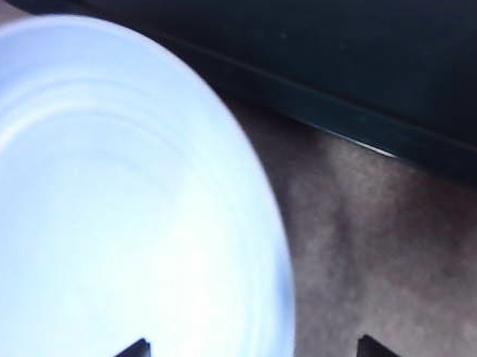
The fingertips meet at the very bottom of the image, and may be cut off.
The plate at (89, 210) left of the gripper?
Yep
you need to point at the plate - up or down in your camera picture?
Should be up.
